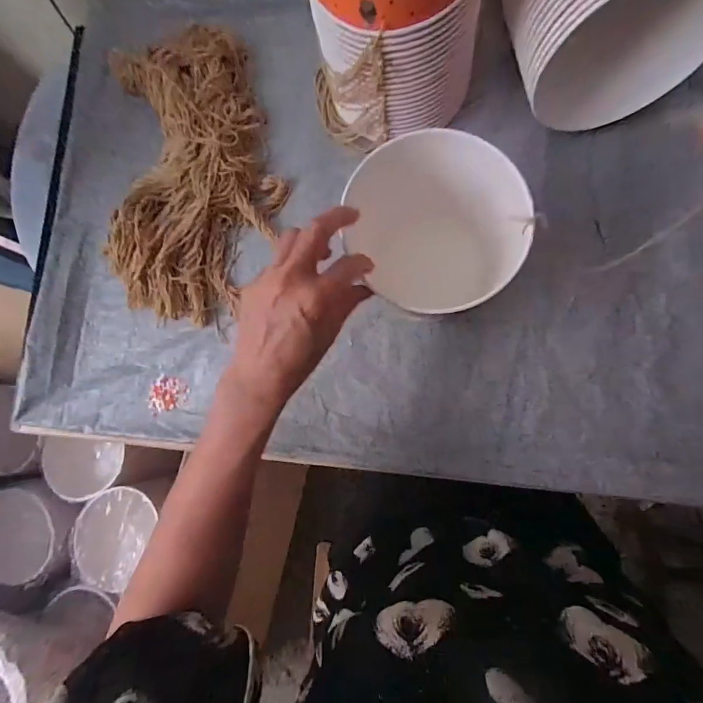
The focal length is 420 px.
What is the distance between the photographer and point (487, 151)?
1.164 ft

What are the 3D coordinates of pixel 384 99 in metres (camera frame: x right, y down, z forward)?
(0.035, -0.267, 0.442)

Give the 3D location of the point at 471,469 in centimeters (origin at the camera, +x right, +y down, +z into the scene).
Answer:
(13.1, 12.8, 45.3)

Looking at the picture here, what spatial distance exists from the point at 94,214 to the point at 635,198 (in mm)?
699

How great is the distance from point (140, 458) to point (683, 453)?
30.81 inches

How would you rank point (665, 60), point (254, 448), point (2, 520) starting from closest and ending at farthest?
point (254, 448)
point (665, 60)
point (2, 520)

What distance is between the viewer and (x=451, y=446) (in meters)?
0.46

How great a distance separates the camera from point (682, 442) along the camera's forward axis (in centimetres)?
42.7

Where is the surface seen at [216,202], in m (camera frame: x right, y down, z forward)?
(-0.167, -0.185, 0.517)

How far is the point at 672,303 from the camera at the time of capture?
44.4 cm

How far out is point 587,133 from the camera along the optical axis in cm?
47.9

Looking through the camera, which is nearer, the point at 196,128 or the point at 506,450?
the point at 506,450

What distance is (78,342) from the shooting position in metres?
0.55

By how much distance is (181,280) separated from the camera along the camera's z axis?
518 millimetres

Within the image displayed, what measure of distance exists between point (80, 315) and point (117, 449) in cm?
30.4

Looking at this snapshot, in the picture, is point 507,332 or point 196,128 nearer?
point 507,332

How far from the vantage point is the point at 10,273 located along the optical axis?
3.437ft

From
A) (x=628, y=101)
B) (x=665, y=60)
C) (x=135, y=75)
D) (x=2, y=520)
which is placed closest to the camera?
(x=665, y=60)

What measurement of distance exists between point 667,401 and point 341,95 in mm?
485

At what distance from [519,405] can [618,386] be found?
10.4 centimetres

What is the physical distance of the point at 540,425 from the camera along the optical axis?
1.469 ft

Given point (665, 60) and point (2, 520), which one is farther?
point (2, 520)

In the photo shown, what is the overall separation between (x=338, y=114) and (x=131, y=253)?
31.4cm
